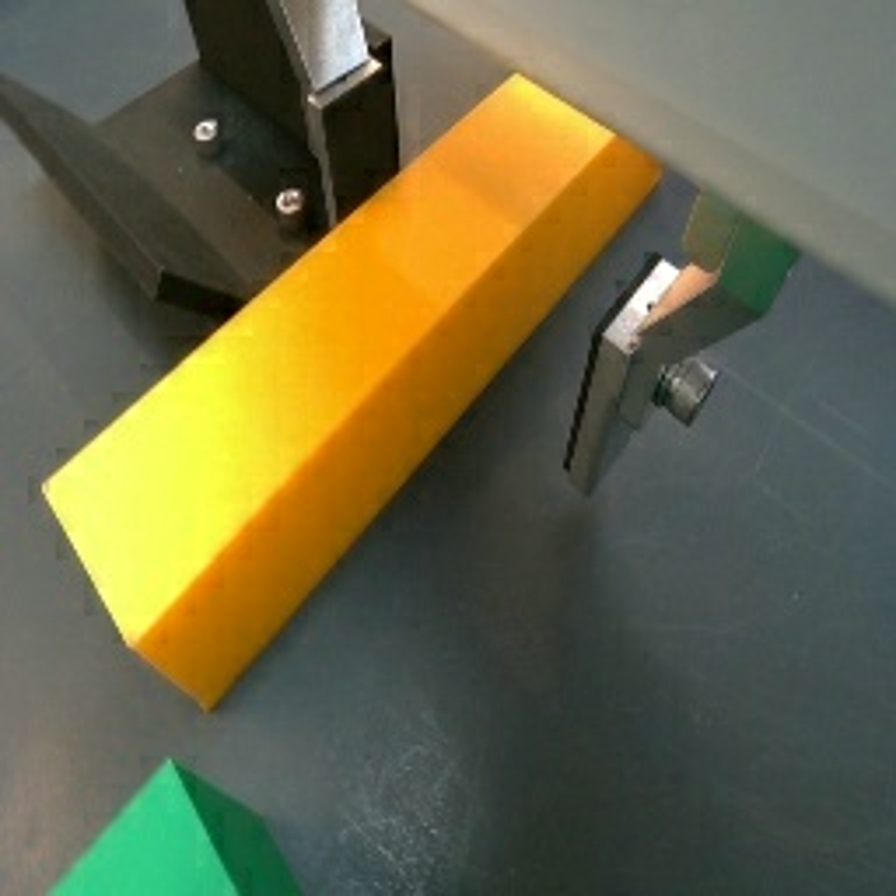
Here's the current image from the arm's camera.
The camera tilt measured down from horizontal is 56°.
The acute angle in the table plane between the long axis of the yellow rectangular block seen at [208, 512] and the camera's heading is 45°.
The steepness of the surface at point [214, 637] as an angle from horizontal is 90°.
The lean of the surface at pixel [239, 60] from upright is 3°.
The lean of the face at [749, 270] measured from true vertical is 3°.
